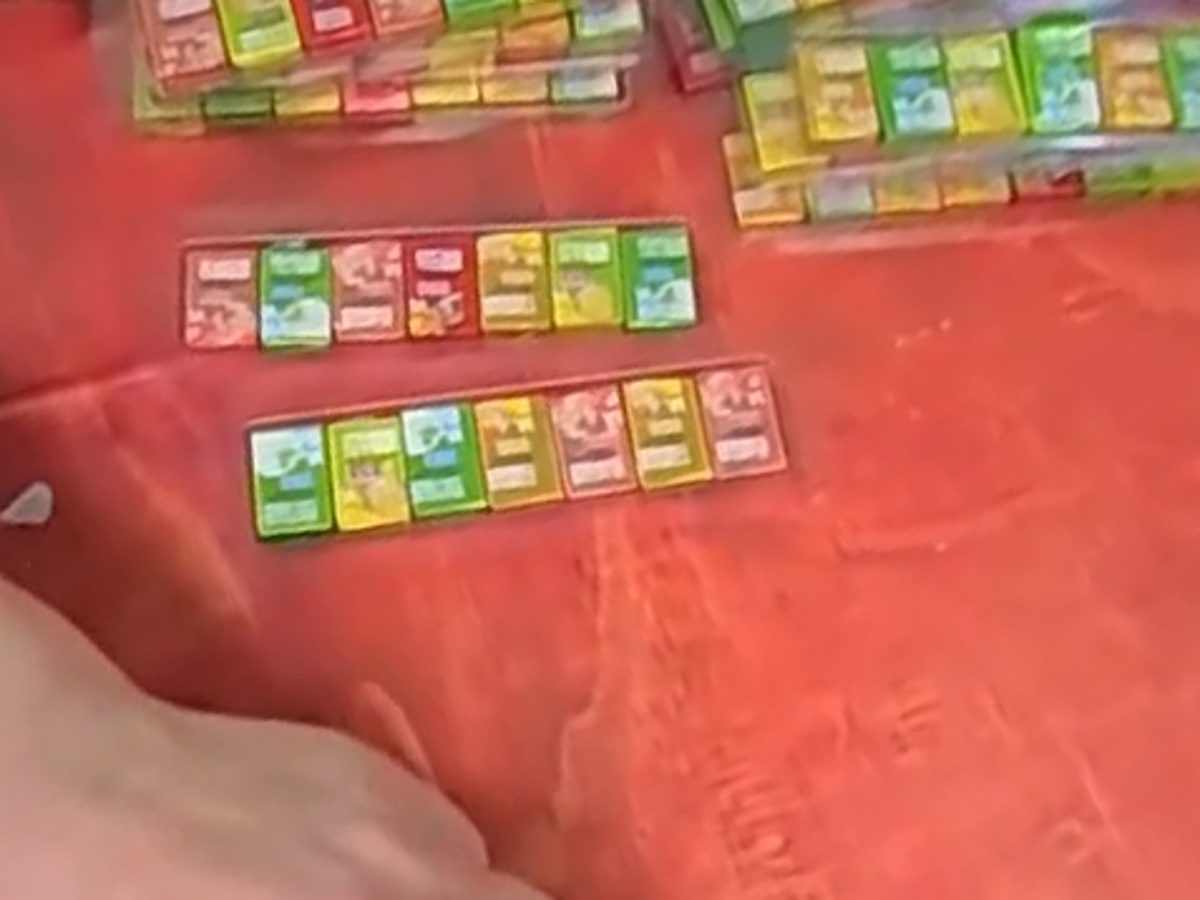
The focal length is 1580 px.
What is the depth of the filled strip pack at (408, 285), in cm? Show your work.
Opposite edges: (181, 301), (694, 275)
Real size ≈ 12.1 cm
Apparent size = sqrt((694 - 181)^2 + (301 - 275)^2) = 514 px
Depth = focal length * real size / apparent size = 1580 * 12.1 / 514 = 37.2 cm
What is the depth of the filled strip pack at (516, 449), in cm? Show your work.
Opposite edges: (250, 487), (779, 412)
Real size ≈ 12.2 cm
Apparent size = sqrt((779 - 250)^2 + (487 - 412)^2) = 534 px
Depth = focal length * real size / apparent size = 1580 * 12.2 / 534 = 36.1 cm
